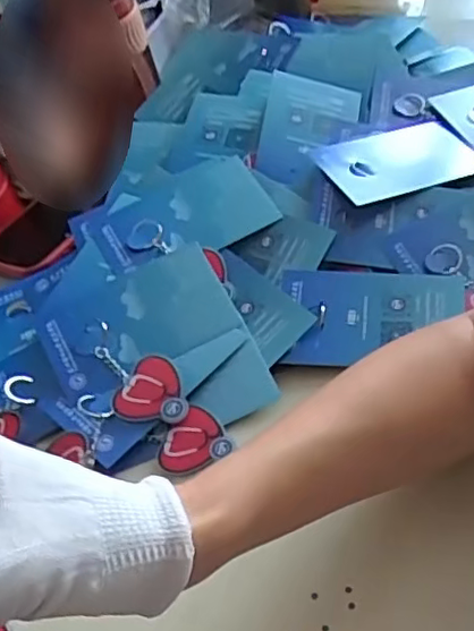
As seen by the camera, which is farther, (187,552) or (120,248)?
(120,248)

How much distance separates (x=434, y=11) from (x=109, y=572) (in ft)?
3.542

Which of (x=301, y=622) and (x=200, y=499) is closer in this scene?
(x=200, y=499)

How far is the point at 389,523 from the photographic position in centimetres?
36.9

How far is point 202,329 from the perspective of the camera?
0.487 meters

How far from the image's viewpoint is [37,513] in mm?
211

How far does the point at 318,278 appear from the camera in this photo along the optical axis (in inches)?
19.79

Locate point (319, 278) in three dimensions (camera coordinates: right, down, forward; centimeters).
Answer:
(6.3, -2.6, 50.2)

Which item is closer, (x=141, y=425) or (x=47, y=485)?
(x=47, y=485)

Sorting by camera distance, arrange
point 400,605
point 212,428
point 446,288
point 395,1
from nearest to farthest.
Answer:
point 400,605, point 212,428, point 446,288, point 395,1

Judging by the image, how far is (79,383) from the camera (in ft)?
1.565

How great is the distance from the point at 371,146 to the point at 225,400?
0.885 feet

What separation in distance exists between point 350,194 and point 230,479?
0.324 meters

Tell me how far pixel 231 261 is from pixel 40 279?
161mm

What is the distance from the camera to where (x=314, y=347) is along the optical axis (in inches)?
18.37

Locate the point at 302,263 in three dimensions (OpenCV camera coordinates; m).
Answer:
(0.051, -0.037, 0.512)

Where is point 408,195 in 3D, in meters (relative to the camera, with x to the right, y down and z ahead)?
(0.138, -0.093, 0.539)

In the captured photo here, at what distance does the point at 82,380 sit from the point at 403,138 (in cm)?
34.6

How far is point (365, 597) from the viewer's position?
341 millimetres

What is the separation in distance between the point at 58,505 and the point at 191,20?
0.677 metres

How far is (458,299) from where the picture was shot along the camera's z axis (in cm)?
48.3

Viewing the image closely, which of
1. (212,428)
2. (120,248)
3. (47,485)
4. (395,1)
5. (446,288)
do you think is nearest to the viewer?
(47,485)

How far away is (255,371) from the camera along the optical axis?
464 millimetres
